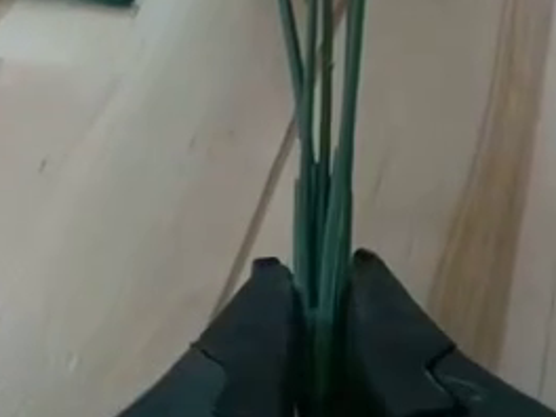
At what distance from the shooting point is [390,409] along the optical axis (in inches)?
2.58

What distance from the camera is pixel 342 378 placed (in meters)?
0.083

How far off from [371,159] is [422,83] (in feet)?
0.071

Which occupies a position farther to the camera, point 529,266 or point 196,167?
point 196,167

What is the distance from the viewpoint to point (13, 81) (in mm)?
157

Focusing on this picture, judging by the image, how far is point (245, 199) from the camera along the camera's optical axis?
0.129 m

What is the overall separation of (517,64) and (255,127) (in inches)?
2.12

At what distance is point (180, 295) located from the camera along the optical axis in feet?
0.391

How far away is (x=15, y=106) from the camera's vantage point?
0.152 metres

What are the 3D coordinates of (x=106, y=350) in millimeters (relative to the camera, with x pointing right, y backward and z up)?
(-29, -115, -24)

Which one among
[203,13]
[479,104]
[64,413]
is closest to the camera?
[64,413]

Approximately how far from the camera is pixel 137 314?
0.118 m

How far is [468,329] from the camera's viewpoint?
109 millimetres

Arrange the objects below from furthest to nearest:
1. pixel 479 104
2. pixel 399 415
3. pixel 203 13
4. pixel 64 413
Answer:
pixel 203 13 → pixel 479 104 → pixel 64 413 → pixel 399 415

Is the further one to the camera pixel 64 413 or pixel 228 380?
pixel 64 413

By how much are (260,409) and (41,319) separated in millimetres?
70

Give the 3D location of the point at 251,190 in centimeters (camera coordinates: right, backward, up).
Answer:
(-0.5, -13.0, 0.4)

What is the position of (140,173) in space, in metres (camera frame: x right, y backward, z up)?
(-0.028, -0.136, 0.007)

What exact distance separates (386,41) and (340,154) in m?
0.034

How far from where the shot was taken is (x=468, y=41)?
0.143 metres

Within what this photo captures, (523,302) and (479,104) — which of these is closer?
(523,302)

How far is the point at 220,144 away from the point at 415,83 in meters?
0.042

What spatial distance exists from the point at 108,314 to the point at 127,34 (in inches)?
2.88
